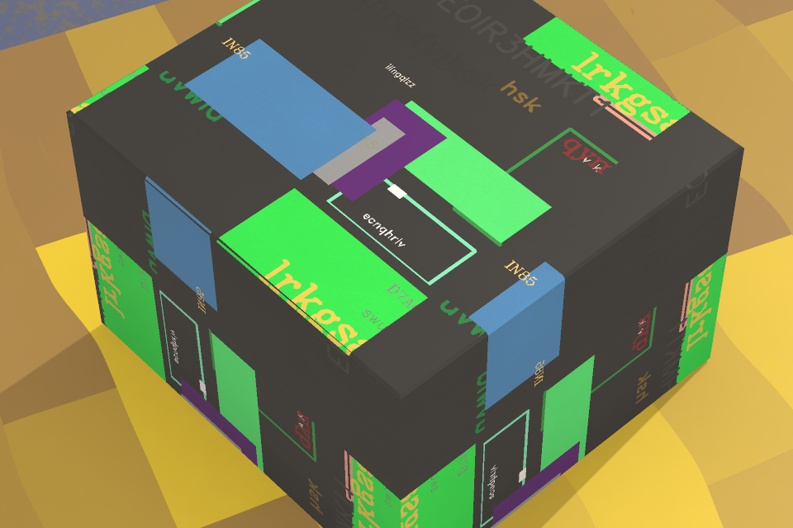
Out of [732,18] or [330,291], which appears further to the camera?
[732,18]

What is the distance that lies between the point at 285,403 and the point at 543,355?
6.6 centimetres

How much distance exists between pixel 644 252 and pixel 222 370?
0.11m

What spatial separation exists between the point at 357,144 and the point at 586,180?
0.06 meters

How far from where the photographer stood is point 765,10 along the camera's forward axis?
70.4 centimetres

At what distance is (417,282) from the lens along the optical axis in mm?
517

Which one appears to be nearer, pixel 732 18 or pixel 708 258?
pixel 708 258

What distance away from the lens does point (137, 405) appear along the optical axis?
0.60 metres

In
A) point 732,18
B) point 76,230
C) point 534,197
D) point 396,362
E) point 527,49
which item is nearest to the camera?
point 396,362

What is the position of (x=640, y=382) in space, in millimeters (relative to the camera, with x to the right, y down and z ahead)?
(65, 32, 585)

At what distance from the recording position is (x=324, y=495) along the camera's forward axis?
0.56 metres

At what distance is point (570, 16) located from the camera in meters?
0.70

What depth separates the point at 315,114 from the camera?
0.55 m

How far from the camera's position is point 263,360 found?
543 mm

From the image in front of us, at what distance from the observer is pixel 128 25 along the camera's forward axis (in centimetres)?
70.1

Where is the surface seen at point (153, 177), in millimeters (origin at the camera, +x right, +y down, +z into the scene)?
(-60, -21, 540)

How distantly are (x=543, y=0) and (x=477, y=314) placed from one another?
222 mm

